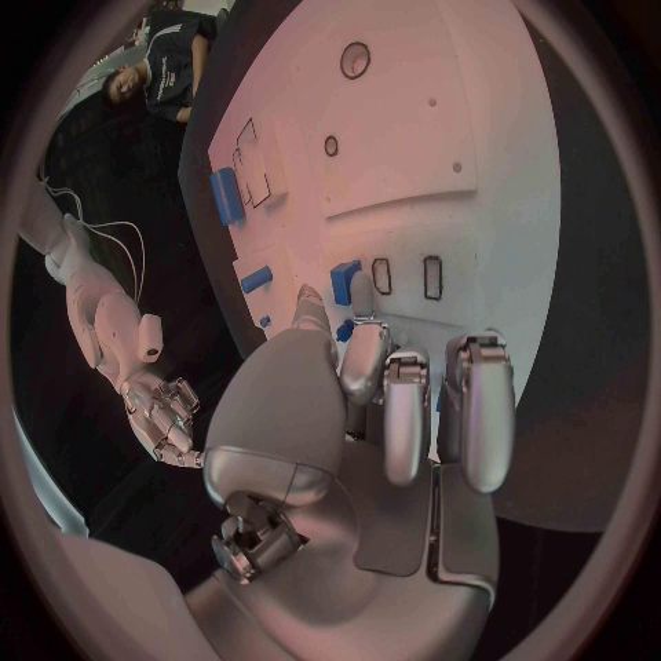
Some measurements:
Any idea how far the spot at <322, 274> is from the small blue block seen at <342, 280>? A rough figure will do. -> About 5 cm
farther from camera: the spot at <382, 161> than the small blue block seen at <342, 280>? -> No
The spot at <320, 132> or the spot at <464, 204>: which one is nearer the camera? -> The spot at <464, 204>
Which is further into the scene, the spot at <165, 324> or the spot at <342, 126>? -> The spot at <165, 324>
